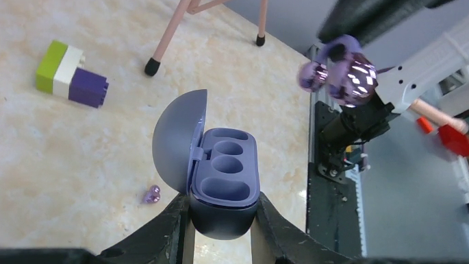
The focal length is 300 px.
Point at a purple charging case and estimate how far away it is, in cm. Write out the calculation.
Location: (205, 163)
Endpoints: (170, 103), (252, 222)
Size in the image = sqrt((252 - 170)^2 + (222 - 103)^2) = 145 px
True size ≈ 5.8 cm
Distance from the camera = focal length * true size / size in the image = 300 * 5.8 / 145 = 12.0 cm
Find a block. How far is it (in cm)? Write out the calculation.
Location: (56, 50)
Endpoints: (41, 91), (58, 41)
Size in the image = sqrt((58 - 41)^2 + (91 - 41)^2) = 53 px
True size ≈ 7.0 cm
Distance from the camera = focal length * true size / size in the image = 300 * 7.0 / 53 = 39.6 cm
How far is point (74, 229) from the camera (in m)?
0.33
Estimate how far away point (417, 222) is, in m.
0.63
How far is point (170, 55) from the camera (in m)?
0.52
